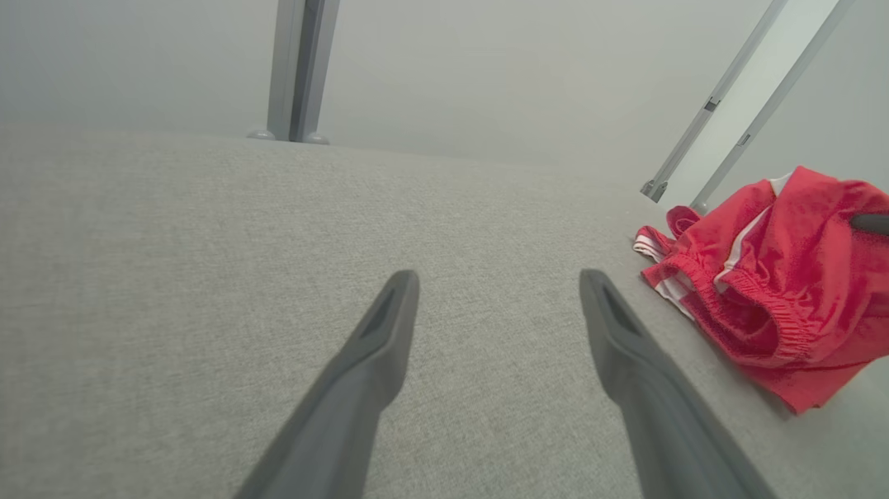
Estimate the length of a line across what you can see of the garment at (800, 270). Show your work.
Actual size ≈ 16.0 cm
Opposite edges: (724, 353), (877, 188)
Apparent size = √((877 - 724)² + (353 - 188)²) = 225 px
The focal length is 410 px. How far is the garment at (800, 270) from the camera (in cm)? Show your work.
Distance from the camera = focal length × actual size / apparent size = 410 × 16.0 / 225 = 29.2 cm
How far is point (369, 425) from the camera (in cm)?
7.4
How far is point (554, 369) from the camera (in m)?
0.216
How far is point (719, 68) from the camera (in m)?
1.006
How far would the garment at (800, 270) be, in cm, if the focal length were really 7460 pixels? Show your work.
Distance from the camera = focal length × actual size / apparent size = 7460 × 16.0 / 225 = 530.5 cm
